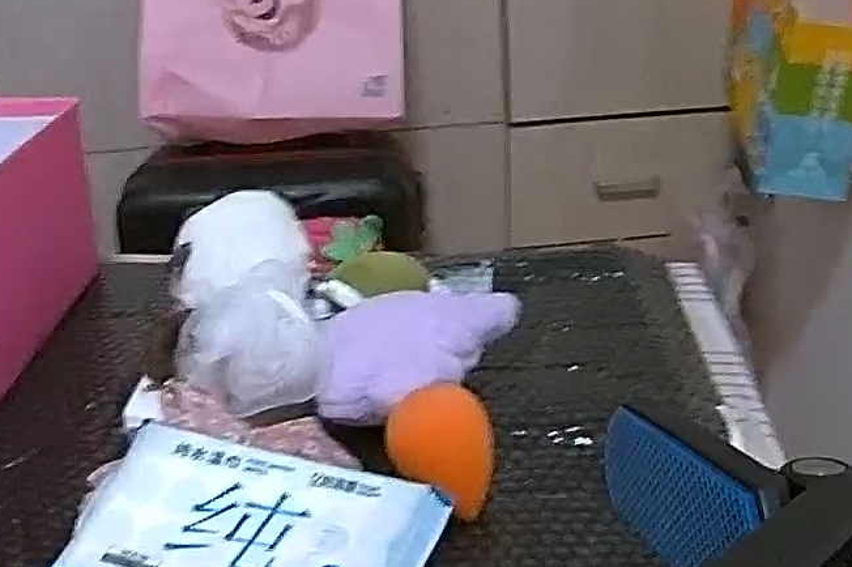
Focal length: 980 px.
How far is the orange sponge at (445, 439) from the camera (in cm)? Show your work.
True size ~ 4.5 cm
Opposite edges: (399, 403), (491, 476)
Size in pixels = sqrt((491 - 399)**2 + (476 - 403)**2) = 117 px
Distance from the camera = focal length * true size / size in pixels = 980 * 4.5 / 117 = 37.7 cm
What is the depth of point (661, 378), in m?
0.44
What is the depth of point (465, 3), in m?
1.25
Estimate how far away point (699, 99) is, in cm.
129.4
